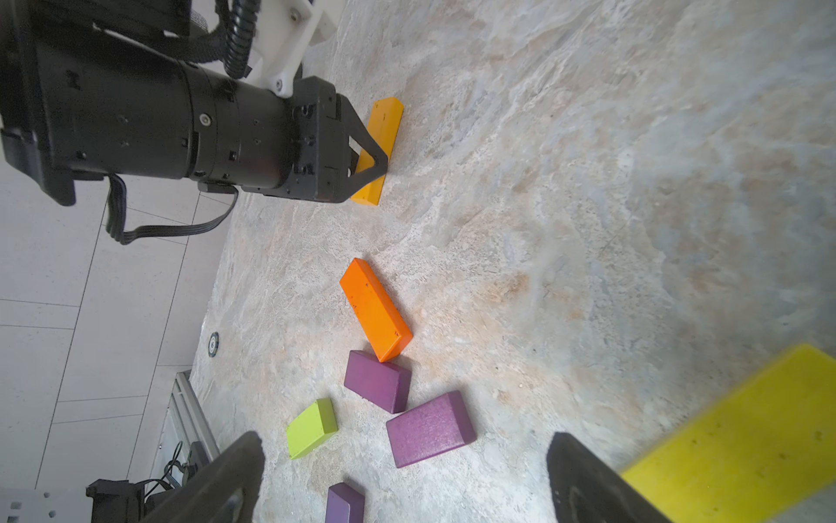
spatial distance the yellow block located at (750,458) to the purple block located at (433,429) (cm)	13.8
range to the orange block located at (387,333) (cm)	22.8
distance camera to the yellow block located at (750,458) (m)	0.103
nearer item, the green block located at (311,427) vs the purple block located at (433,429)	purple block
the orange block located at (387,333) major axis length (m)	0.091
